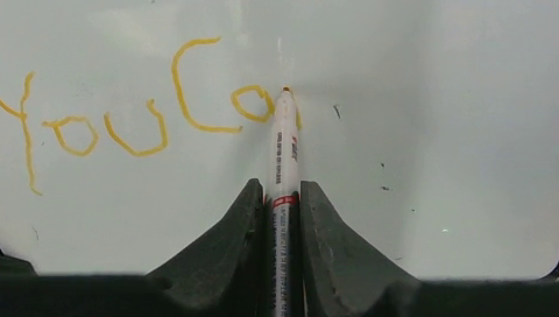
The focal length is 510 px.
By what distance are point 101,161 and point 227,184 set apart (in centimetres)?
6.0

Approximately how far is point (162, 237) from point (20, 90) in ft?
0.318

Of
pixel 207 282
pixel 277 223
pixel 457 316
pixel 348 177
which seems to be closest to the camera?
pixel 457 316

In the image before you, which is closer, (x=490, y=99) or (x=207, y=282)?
(x=207, y=282)

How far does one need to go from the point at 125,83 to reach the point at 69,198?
7.1 centimetres

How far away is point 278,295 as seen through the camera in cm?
10.2

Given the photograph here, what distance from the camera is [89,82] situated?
216 millimetres

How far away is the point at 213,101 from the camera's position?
0.722 feet

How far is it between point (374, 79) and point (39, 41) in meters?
0.141

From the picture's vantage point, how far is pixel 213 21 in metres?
0.201

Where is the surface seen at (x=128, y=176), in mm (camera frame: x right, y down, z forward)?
(-72, 8, 241)

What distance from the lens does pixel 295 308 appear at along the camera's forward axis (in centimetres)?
9.9

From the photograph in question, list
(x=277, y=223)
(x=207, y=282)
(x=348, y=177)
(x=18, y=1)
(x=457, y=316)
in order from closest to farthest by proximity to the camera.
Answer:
(x=457, y=316) < (x=207, y=282) < (x=277, y=223) < (x=18, y=1) < (x=348, y=177)

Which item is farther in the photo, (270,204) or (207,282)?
(270,204)

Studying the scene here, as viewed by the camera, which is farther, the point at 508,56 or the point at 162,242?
the point at 162,242

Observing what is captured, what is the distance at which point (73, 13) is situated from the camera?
20.0 cm

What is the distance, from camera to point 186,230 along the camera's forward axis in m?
0.258

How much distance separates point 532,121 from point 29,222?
0.246m

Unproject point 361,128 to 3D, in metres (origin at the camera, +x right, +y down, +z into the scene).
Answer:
(0.037, -0.014, 0.227)

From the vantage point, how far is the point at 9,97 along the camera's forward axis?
0.220 m

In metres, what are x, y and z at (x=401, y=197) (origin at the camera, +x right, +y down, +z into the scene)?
(0.060, 0.019, 0.249)

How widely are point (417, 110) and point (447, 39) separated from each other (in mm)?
34

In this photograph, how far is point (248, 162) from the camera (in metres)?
0.237
